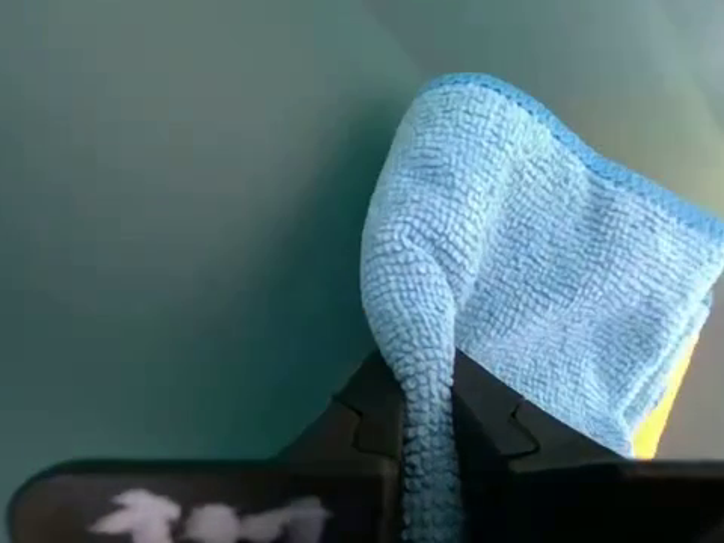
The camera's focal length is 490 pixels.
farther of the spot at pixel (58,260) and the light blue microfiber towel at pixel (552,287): the light blue microfiber towel at pixel (552,287)
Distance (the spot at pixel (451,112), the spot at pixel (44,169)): 79 millimetres
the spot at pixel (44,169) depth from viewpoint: 86 millimetres
